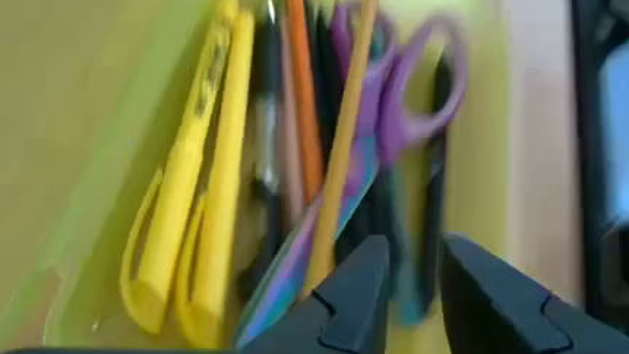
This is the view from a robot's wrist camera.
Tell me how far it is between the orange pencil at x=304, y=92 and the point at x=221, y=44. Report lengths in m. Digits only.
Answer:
0.039
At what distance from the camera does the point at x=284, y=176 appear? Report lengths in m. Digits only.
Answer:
0.186
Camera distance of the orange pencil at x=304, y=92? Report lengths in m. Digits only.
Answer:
0.199
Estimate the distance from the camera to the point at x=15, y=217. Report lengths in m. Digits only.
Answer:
0.154
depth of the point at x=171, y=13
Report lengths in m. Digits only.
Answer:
0.204
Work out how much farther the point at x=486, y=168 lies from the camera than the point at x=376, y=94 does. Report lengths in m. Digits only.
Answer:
0.043
